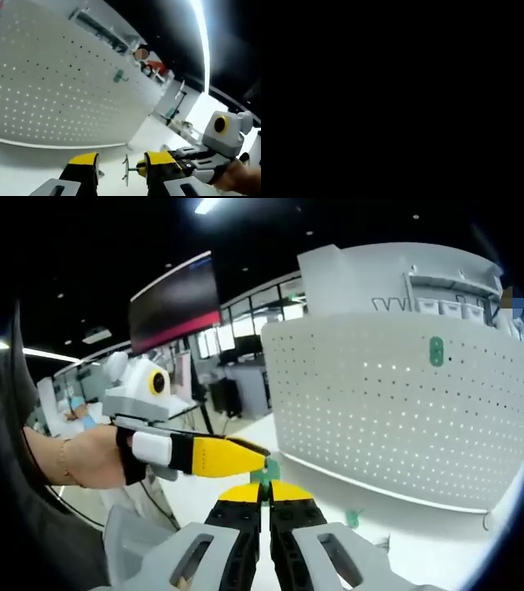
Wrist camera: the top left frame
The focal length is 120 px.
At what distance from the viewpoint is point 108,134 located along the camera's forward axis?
48.3 centimetres

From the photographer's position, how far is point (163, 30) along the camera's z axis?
2.81 meters

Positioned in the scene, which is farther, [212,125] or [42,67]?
[42,67]

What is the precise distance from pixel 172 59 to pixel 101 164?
4.49 m

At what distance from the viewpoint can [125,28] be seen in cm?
293.8

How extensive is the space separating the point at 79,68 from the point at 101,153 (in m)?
0.36

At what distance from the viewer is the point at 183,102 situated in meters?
5.19

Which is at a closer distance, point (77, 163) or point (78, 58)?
point (77, 163)

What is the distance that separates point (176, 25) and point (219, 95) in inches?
151.48

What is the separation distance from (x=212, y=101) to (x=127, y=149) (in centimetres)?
544.8

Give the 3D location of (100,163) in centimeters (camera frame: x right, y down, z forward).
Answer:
(-11.0, 25.4, 39.1)

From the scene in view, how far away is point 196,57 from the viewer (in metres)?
3.23

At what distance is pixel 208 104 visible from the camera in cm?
455.7

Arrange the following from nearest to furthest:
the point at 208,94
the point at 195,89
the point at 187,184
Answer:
the point at 187,184 → the point at 208,94 → the point at 195,89

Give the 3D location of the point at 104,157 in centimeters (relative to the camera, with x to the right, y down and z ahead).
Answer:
(-10.5, 25.0, 44.2)

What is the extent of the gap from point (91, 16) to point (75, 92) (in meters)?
2.13

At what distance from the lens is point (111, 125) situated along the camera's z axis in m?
0.47

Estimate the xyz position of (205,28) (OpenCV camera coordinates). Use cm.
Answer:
(143.9, -128.0, 156.8)

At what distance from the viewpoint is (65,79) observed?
250 millimetres

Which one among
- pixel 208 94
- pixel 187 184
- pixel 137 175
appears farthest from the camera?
pixel 208 94

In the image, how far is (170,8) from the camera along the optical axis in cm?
197.5

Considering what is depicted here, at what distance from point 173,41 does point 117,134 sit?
3493 millimetres

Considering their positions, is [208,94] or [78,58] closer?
[78,58]
